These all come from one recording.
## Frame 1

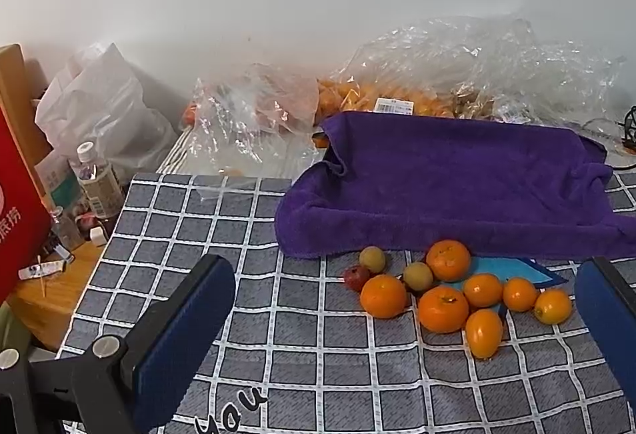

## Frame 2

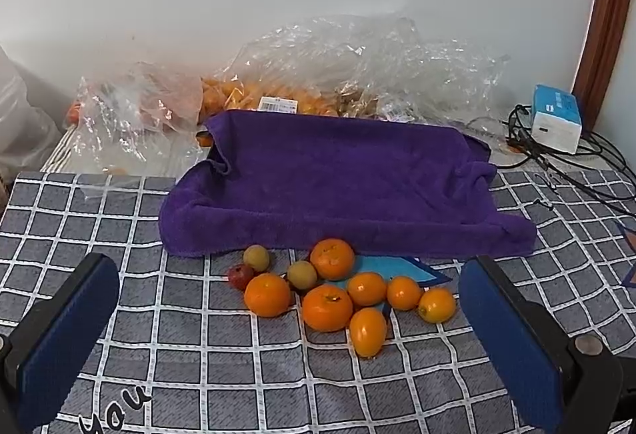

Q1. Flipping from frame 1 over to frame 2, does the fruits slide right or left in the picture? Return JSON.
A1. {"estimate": "left"}

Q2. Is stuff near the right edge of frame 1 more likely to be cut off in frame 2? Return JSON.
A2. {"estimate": "no"}

